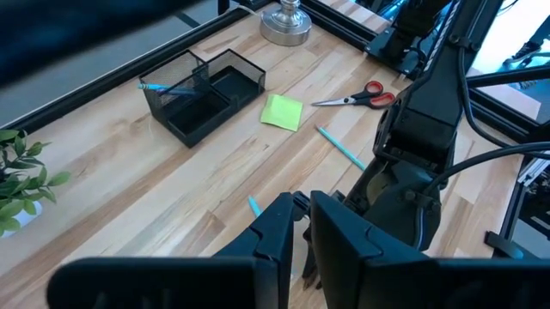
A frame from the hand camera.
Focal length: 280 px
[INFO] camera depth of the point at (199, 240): 41.4 cm.
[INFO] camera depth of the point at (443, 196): 51.5 cm.
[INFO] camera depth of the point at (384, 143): 30.6 cm.
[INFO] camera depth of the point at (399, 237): 25.8 cm.
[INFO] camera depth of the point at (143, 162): 46.8 cm.
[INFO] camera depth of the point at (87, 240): 39.2 cm.
